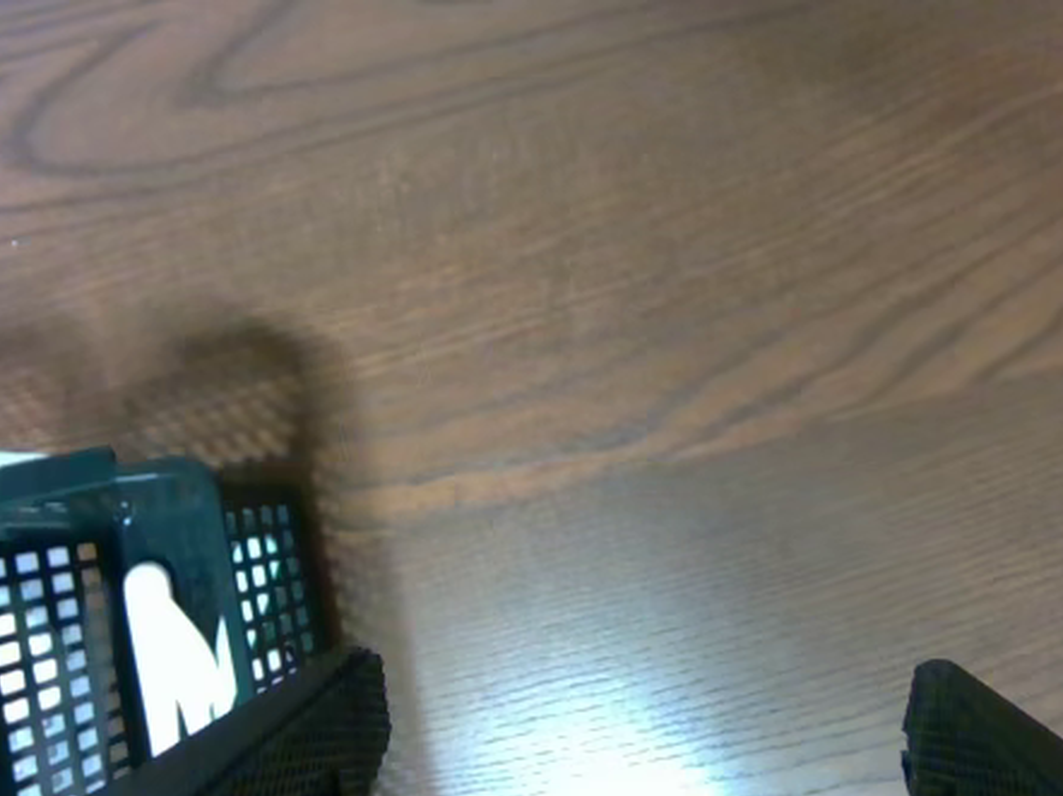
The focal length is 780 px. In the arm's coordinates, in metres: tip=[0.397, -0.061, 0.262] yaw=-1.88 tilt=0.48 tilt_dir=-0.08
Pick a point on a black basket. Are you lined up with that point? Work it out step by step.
Black basket: at (39, 542)
Going straight down, the gripper lands at: (710, 526)
Gap right in the image: about -0.307 m
Gap up in the image: about -0.008 m
Image right, in the arm's axes = (cos(yaw), sin(yaw)) = (cos(-1.88), sin(-1.88)) = (-0.304, -0.953)
Image up, in the arm's axes = (-sin(yaw), cos(yaw)) = (0.953, -0.304)
Move = gap right * image right + gap up * image up = -0.307 * (-0.304, -0.953) + (-0.008) * (0.953, -0.304) = (0.086, 0.295) m
Goal = tip + move = (0.397, -0.061) + (0.086, 0.295) = (0.483, 0.234) m
Distance to move = sqrt(0.086^2 + 0.295^2) = 0.307 m
Lined up (within 0.02 m)? 0.307 >= 0.02, so no
